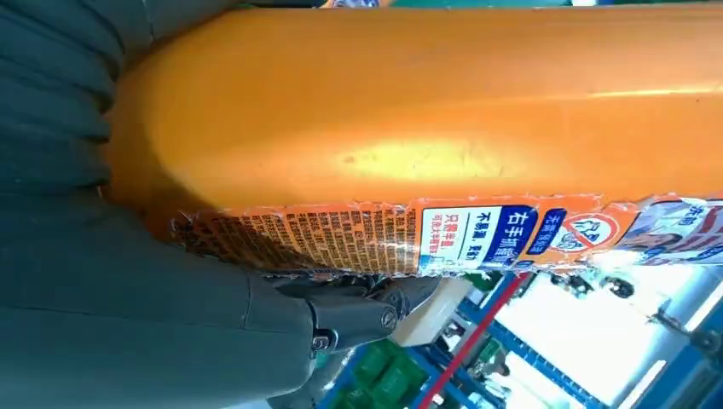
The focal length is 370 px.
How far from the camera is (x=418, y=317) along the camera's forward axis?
808 millimetres

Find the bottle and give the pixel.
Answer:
(426, 111)

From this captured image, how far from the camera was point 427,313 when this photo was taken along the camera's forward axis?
31.84 inches
